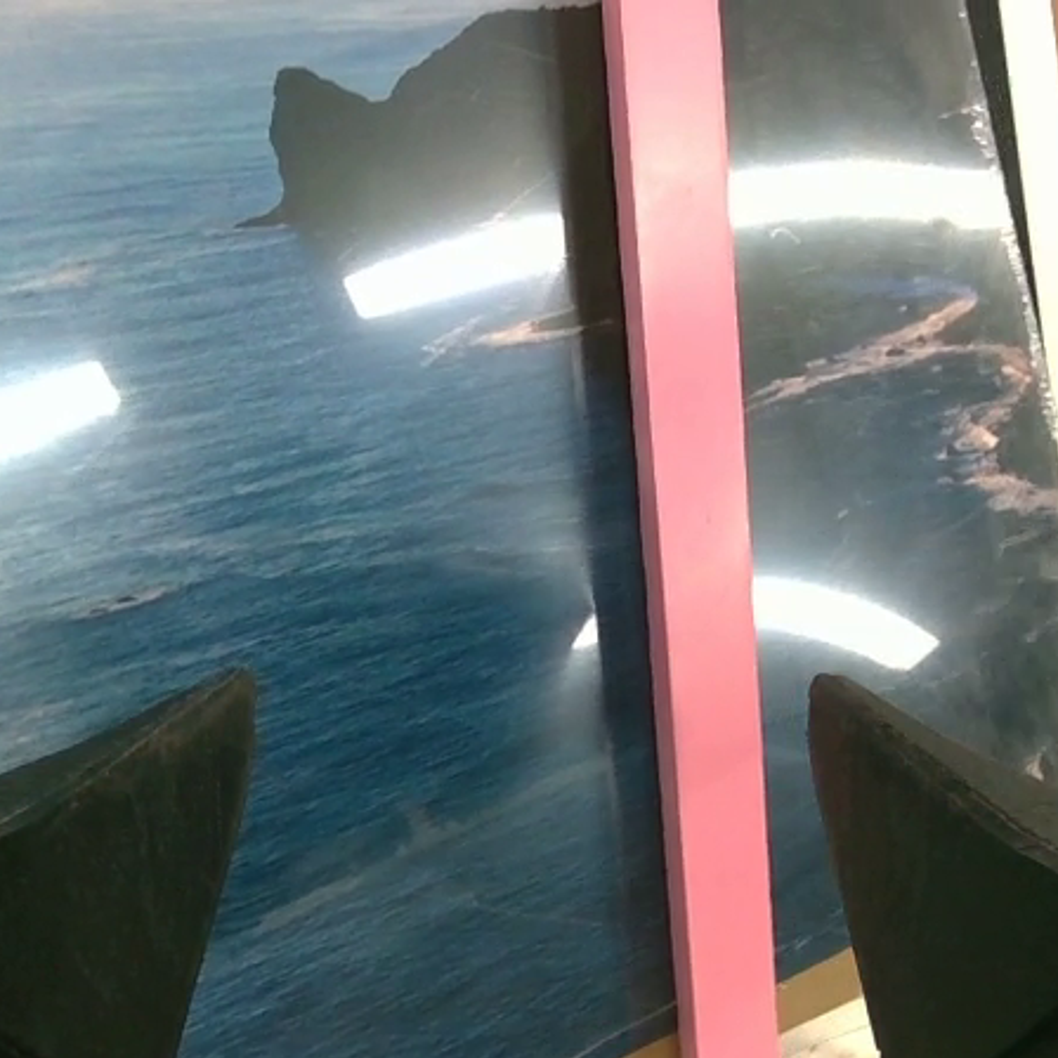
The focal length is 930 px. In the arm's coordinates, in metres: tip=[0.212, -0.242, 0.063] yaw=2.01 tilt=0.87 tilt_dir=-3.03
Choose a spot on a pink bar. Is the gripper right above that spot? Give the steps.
Pink bar: pixel (662, 41)
Spot straight below the gripper: (460, 654)
Gap right in the image ≈ 0.035 m
Gap up in the image ≈ 0.119 m
Image right, in the arm's axes = (cos(yaw), sin(yaw)) = (cos(2.01), sin(2.01)) = (-0.425, 0.905)
Image up, in the arm's axes = (-sin(yaw), cos(yaw)) = (-0.905, -0.425)
Move = gap right · image right + gap up · image up = 0.035 · (-0.425, 0.905) + 0.119 · (-0.905, -0.425) = (-0.123, -0.019) m
Goal = tip + move = (0.212, -0.242) + (-0.123, -0.019) = (0.089, -0.261) m
Length of the move = √((-0.123)² + (-0.019)²) = 0.124 m
Lined up (within 0.02 m)? 0.124 ≥ 0.02, so no
